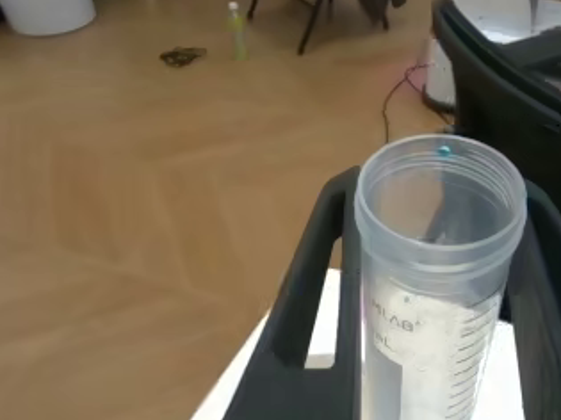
Question: Camera distance of pixel (255, 273) (m)? Roughly is fine. Number only.
Answer: 1.4

Question: Depth reading at pixel (203, 11) (m)? Roughly is fine. Number only.
Answer: 2.6

Question: Give the depth of pixel (262, 70) relative to the camera. (Unit: m) Roughly is fine. Number only.
Answer: 2.2

